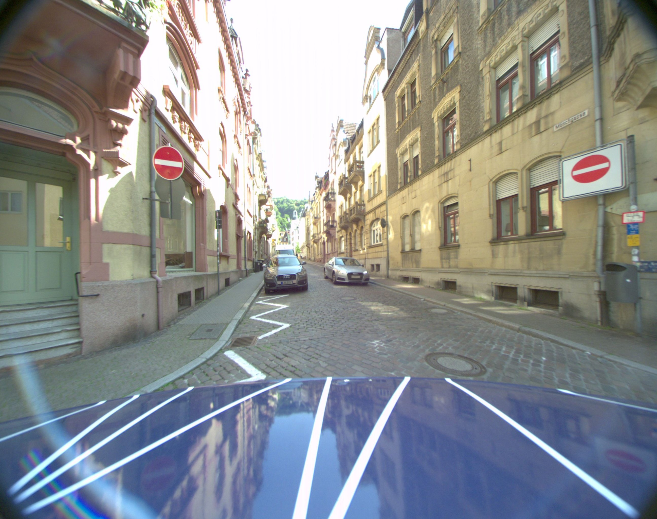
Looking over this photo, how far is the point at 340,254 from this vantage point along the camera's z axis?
26.9 metres

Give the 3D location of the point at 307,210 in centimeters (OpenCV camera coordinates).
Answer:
(-537, -1252, 5563)

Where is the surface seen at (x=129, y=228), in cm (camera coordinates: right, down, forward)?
(-361, -61, 416)

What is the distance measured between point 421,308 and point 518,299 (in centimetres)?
254

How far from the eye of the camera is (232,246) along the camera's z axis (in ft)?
40.5

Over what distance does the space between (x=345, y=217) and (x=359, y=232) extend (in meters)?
2.60

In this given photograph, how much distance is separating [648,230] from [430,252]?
6.19 m

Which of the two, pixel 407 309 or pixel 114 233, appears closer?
pixel 114 233

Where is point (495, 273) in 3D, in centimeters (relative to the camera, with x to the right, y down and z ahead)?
(501, 36, 696)

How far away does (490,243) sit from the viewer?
23.5 feet

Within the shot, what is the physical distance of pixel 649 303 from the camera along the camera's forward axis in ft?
13.1

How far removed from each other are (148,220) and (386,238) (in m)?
12.1

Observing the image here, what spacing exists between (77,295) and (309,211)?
5305 cm

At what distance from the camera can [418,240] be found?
11.3 meters

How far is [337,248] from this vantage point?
27.9 metres

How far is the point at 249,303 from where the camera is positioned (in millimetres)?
7943

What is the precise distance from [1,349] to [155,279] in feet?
6.94

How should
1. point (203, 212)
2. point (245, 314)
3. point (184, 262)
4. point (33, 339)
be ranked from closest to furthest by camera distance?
1. point (33, 339)
2. point (245, 314)
3. point (203, 212)
4. point (184, 262)

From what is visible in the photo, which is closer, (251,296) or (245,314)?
(245,314)

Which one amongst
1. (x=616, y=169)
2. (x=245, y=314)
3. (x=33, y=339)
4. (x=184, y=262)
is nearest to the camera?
(x=33, y=339)

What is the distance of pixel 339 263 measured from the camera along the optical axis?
48.6 feet

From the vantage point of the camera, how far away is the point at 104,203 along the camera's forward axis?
12.6ft

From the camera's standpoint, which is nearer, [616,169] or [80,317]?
[80,317]
